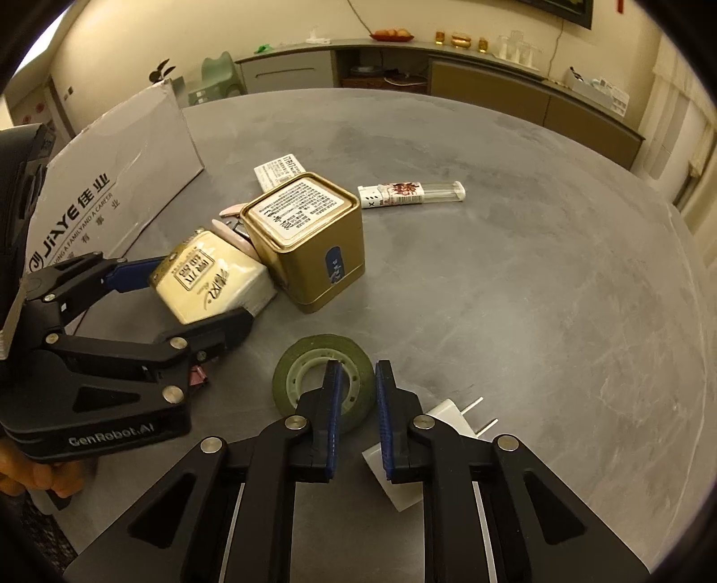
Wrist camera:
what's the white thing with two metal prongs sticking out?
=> it's a plug-in power adapter, like a phone charger.
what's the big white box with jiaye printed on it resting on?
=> the grey marbled table
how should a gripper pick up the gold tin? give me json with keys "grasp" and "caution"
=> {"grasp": "close the jaws on two opposite sides of the tin", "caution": "grip gently so it doesn't dent, and avoid knocking the packs beside it"}
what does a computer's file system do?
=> it organizes how files are stored, named and found on a drive.
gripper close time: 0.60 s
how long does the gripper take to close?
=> 0.60 s
is the camera less than 8 in away from the tape roll at pixel [287, 377]
Reply YES or NO.
=> YES.
